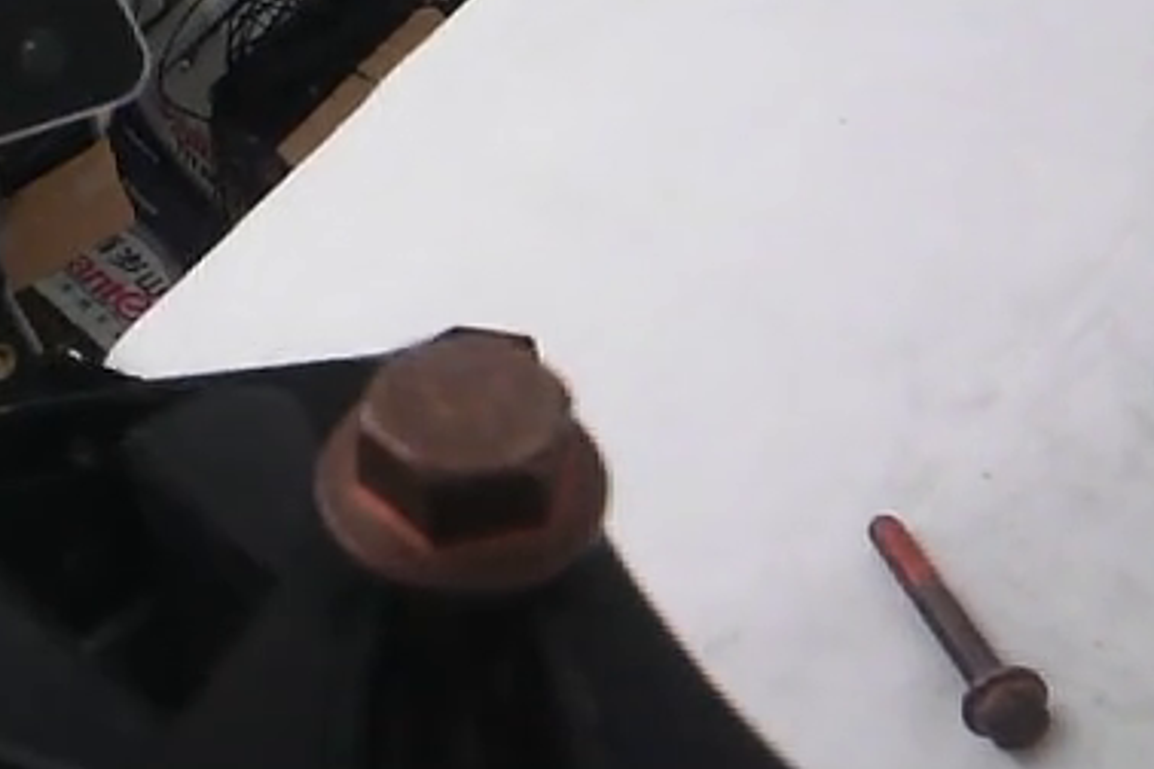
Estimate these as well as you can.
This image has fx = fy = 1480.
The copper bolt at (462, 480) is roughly 2 centimetres across.
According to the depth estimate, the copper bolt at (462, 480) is 10 centimetres from the camera.
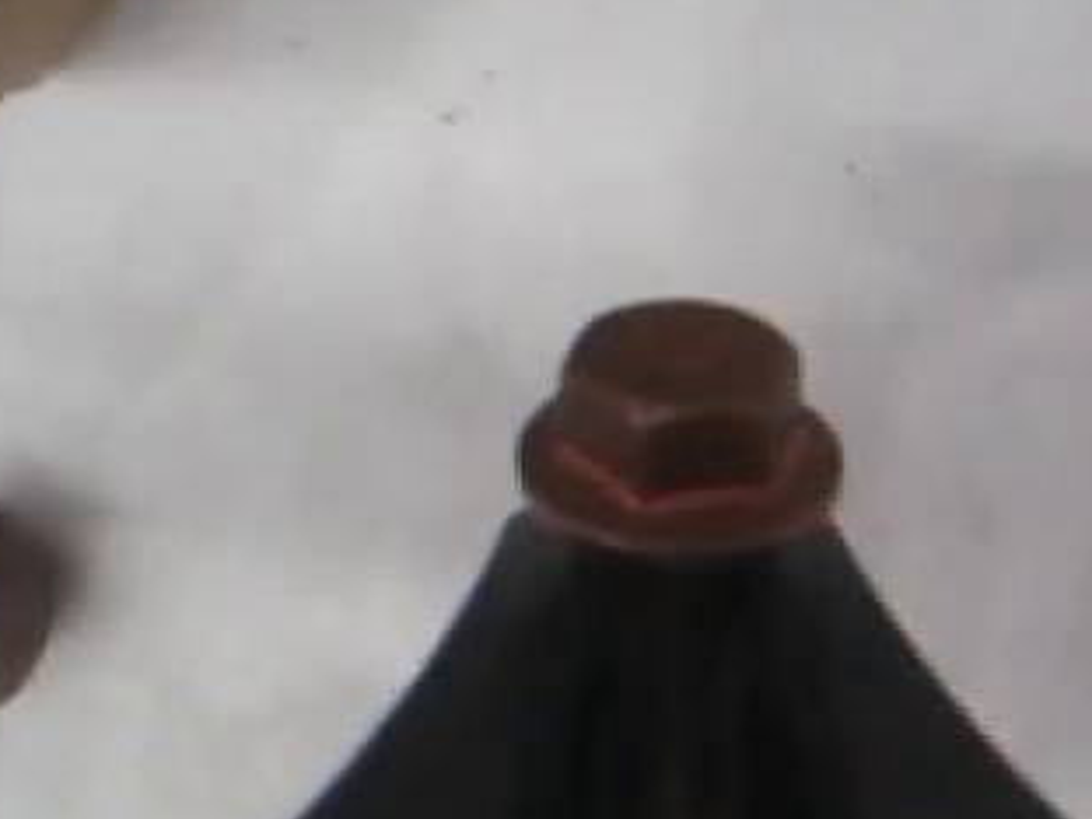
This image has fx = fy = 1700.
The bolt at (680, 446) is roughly 2 centimetres across.
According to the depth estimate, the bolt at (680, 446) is 10 centimetres from the camera.
